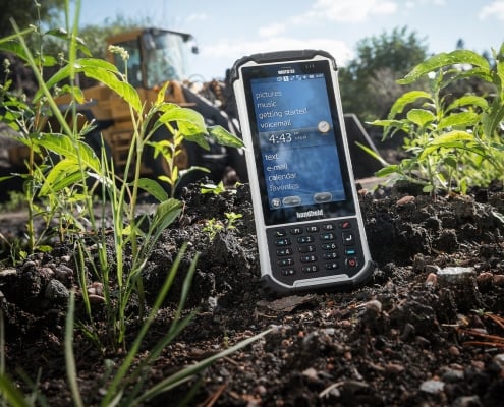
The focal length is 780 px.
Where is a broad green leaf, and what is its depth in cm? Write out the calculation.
Location: (101, 76)
Endpoints: (60, 69), (137, 93)
Apparent size = √((137 − 60)² + (93 − 69)²) = 81 px
True size ≈ 5.2 cm
Depth = focal length × true size ÷ apparent size = 780 × 5.2 ÷ 81 = 50.1 cm
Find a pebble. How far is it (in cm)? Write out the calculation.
Location: (455, 275)
Endpoints: (438, 277), (474, 273)
Apparent size = √((474 − 438)² + (277 − 273)²) = 36 px
True size ≈ 2.3 cm
Depth = focal length × true size ÷ apparent size = 780 × 2.3 ÷ 36 = 49.8 cm
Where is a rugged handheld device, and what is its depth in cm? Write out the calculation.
Location: (299, 172)
Endpoints: (279, 52), (322, 288)
Apparent size = √((322 − 279)² + (288 − 52)²) = 240 px
True size ≈ 18.4 cm
Depth = focal length × true size ÷ apparent size = 780 × 18.4 ÷ 240 = 59.8 cm
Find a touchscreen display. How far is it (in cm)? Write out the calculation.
Location: (296, 140)
Endpoints: (284, 65), (311, 218)
Apparent size = √((311 − 284)² + (218 − 65)²) = 155 px
True size ≈ 12.0 cm
Depth = focal length × true size ÷ apparent size = 780 × 12.0 ÷ 155 = 60.4 cm
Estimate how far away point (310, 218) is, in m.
0.598
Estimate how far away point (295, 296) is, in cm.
57.2
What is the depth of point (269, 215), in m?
0.593
